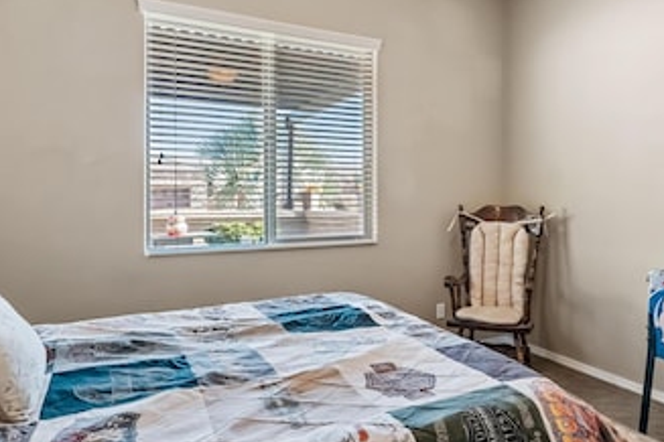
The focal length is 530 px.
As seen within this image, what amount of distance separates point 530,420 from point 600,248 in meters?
2.36

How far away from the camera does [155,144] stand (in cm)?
324

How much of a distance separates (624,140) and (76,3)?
10.7 feet

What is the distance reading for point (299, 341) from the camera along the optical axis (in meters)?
2.03

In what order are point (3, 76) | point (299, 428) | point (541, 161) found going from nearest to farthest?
point (299, 428), point (3, 76), point (541, 161)

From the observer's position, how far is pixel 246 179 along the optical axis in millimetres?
3481

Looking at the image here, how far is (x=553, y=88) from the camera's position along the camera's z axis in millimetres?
3600

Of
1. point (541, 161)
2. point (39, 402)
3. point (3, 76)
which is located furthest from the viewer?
point (541, 161)

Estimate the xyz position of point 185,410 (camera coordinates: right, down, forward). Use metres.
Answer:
(-0.36, 0.49, 1.48)

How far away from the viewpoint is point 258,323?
225 centimetres

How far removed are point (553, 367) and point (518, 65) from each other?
7.58 ft

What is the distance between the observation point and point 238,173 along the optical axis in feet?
11.3

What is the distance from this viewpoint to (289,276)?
11.6 ft

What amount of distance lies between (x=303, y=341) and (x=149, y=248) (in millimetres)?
1548

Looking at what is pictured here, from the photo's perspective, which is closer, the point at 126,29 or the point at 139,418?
the point at 139,418

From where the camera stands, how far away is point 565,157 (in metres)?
3.51

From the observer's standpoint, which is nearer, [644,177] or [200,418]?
[200,418]

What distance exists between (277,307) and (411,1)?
2.48 m

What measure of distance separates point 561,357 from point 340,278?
170 cm

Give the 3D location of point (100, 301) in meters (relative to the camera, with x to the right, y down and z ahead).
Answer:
(-1.21, 0.42, 3.15)

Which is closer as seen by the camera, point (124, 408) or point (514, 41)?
point (124, 408)

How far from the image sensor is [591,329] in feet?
11.0

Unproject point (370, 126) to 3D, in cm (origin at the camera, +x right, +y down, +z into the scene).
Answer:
(30, -68, 372)
